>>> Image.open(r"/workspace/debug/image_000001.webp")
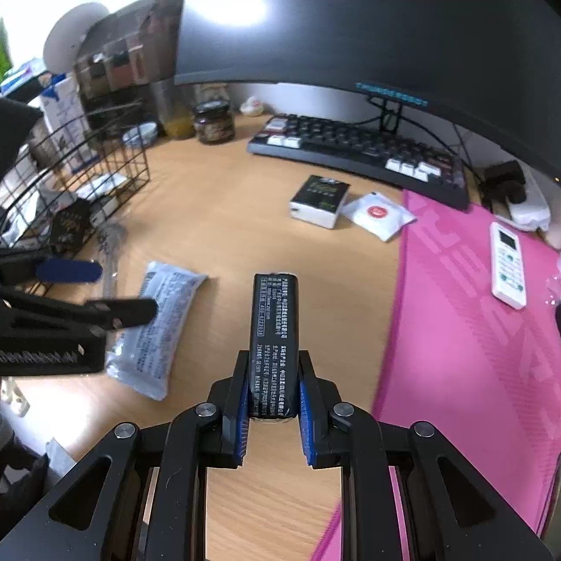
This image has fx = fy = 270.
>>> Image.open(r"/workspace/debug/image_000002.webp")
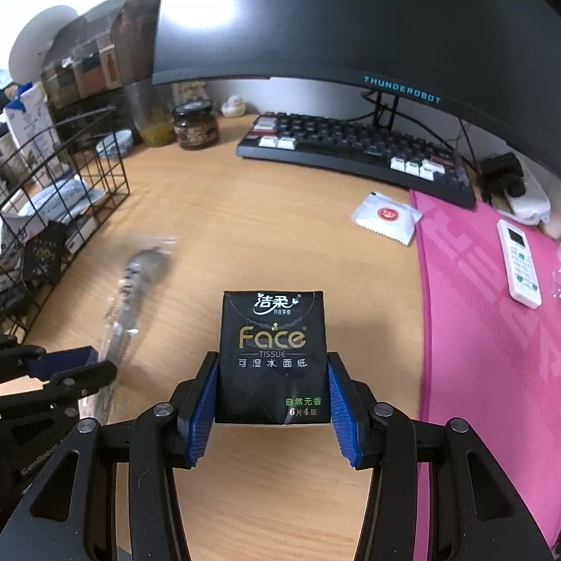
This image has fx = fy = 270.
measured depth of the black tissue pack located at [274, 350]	11 cm
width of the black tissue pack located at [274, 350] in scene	5 cm
